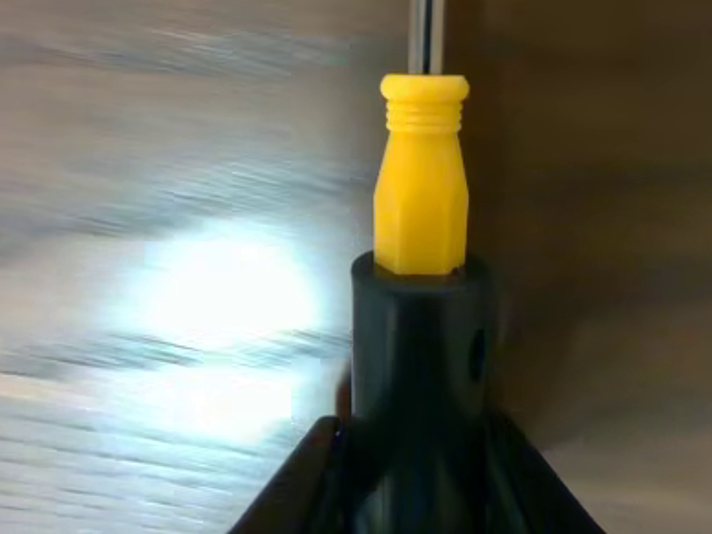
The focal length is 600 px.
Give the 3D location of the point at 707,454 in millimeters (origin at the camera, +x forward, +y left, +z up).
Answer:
(92, -57, -30)

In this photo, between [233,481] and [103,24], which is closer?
[103,24]

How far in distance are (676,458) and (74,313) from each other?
0.10 meters

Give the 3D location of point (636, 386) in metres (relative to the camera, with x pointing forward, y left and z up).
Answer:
(0.090, -0.044, -0.019)

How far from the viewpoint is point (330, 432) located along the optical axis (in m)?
0.09

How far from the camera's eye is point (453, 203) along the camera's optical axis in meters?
0.07

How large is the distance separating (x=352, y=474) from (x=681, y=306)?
53mm

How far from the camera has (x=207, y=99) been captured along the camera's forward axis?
8.5 cm

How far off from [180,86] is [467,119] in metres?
0.04

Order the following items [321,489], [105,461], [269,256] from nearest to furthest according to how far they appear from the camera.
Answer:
1. [321,489]
2. [269,256]
3. [105,461]

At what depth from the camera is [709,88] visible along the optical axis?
0.237ft

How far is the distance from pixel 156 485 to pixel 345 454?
4.9cm

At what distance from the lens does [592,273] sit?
8.5 centimetres

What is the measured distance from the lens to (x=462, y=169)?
0.07m

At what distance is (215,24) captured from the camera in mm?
81

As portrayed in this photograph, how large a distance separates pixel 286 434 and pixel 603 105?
0.07 m

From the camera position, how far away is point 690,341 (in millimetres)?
86

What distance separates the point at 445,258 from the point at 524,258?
18 mm

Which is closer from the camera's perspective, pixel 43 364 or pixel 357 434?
pixel 357 434

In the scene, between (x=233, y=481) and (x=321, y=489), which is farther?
(x=233, y=481)

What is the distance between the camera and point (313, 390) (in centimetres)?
10.1

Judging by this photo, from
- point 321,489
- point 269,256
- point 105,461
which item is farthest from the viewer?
point 105,461

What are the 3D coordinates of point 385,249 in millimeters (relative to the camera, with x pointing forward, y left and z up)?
(76, -4, 2)
